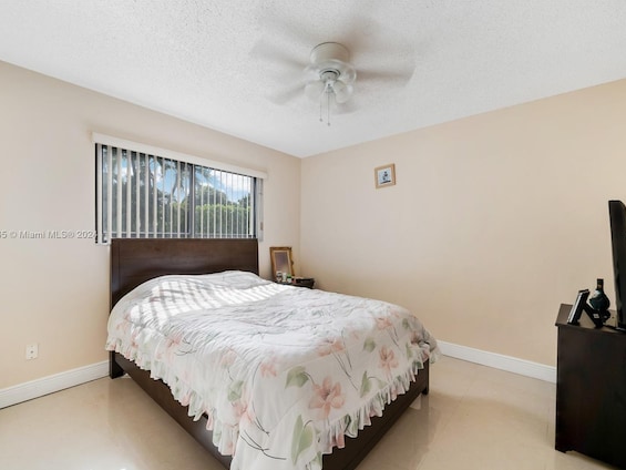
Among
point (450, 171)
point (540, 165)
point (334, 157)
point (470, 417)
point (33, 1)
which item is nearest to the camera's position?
point (33, 1)

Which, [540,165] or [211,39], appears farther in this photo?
[540,165]

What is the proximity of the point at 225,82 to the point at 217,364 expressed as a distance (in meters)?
2.02

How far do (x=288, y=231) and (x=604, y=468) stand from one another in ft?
11.6

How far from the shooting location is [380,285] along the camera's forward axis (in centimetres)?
357

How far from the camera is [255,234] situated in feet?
12.7

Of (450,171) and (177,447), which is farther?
(450,171)

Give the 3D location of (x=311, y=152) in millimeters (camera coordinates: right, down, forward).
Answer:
(-19, -1171, 4156)

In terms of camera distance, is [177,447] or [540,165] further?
[540,165]

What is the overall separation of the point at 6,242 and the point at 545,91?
169 inches

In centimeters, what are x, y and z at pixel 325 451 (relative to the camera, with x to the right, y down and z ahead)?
(5, 91, 123)

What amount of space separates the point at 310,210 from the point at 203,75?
241 cm

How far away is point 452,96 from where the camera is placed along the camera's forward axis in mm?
2522

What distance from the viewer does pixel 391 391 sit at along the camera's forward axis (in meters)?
1.72

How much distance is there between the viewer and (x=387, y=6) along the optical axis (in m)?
1.53

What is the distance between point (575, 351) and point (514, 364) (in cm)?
120

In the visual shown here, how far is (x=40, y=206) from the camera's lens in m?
2.20

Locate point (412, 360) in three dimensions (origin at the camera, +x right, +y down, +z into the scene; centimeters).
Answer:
(67, 85, 198)

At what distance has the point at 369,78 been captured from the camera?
2.21 metres

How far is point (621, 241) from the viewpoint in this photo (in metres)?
1.52

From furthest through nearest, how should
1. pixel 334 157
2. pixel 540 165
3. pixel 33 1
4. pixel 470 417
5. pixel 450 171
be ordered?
1. pixel 334 157
2. pixel 450 171
3. pixel 540 165
4. pixel 470 417
5. pixel 33 1

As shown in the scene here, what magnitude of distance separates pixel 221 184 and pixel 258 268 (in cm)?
115

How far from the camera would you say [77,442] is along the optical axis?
5.62 ft
